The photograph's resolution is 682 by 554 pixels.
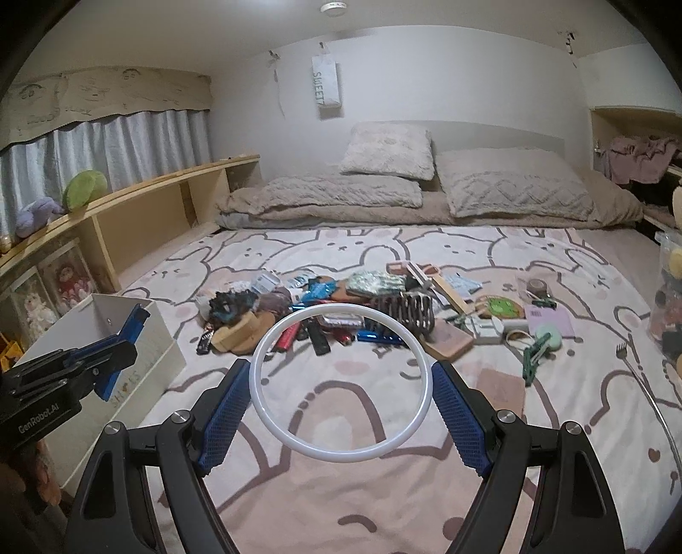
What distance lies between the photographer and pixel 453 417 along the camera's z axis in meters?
0.085

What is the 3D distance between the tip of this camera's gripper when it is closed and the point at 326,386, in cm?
21.1

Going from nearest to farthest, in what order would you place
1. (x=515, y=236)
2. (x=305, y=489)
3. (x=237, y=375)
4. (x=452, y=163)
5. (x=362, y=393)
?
(x=237, y=375) → (x=305, y=489) → (x=362, y=393) → (x=515, y=236) → (x=452, y=163)

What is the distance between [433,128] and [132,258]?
146.9cm

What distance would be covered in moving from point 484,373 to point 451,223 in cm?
70.0

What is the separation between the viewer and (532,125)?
2.878 feet

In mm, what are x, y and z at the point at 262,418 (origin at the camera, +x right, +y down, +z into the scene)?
(-33, 52, 97)

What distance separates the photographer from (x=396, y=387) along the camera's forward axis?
1.006 ft

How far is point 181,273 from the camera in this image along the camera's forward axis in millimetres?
686

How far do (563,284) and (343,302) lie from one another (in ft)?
1.605

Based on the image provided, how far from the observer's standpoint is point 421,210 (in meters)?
0.865

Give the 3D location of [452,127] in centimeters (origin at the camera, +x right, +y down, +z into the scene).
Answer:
(52.7, -80.6, 101.2)

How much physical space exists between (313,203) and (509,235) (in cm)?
68.6

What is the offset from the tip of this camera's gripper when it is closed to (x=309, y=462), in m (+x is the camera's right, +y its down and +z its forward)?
(-0.036, 0.134, 0.097)

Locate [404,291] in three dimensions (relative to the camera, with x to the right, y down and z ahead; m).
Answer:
(0.104, -0.004, 0.444)

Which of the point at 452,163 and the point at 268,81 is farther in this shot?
the point at 268,81

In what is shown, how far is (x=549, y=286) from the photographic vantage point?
0.436 metres

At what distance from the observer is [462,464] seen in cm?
19.8

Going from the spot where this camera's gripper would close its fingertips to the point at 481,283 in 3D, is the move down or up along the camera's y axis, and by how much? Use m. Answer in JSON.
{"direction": "up", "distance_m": 0.058}

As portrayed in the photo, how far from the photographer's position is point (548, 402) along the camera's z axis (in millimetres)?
227

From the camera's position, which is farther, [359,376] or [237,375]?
[359,376]

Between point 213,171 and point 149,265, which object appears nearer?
point 149,265

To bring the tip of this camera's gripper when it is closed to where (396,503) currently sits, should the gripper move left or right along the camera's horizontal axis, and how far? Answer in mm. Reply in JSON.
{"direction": "right", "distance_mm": 46}

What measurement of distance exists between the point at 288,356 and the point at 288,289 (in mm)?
197

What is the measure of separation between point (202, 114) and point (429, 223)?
141.2 cm

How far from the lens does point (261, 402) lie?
10.1 cm

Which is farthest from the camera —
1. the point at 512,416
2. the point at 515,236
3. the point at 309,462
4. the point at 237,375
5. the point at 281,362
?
the point at 515,236
